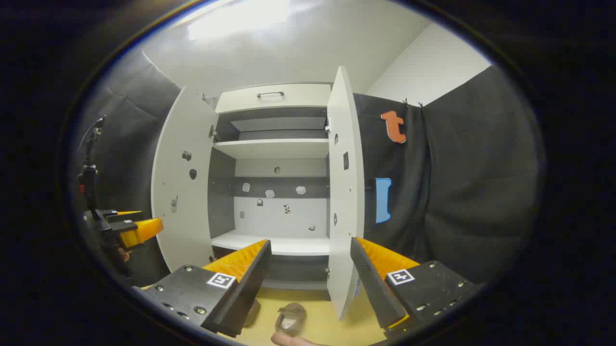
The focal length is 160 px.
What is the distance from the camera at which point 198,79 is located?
133.3cm

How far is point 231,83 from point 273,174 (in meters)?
2.009

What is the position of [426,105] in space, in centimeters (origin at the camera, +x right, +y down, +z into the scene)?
(97.7, -67.0, 86.3)

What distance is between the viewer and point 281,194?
79.3cm

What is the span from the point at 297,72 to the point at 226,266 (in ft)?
7.720

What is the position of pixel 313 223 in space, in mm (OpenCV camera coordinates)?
(26, 280, 773)

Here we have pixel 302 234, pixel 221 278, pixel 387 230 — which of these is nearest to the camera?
pixel 221 278

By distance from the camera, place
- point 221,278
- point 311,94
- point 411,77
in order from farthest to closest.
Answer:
point 411,77, point 311,94, point 221,278

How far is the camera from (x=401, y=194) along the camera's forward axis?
885 mm

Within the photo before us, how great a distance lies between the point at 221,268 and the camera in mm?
81

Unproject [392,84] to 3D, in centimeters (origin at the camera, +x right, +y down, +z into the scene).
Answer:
(98.5, -122.7, 130.4)

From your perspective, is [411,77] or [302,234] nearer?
[302,234]

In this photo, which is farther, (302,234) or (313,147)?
(302,234)

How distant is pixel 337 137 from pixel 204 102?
50.3cm

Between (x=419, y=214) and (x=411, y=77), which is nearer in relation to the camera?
(x=419, y=214)

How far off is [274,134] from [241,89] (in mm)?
349

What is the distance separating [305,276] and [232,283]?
0.726 metres

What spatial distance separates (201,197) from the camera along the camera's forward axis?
1.511 feet

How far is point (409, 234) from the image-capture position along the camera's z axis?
0.864m

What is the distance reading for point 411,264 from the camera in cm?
7.9

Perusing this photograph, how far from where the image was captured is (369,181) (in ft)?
2.908

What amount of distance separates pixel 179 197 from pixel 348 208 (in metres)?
0.470

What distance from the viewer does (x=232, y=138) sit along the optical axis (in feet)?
2.361
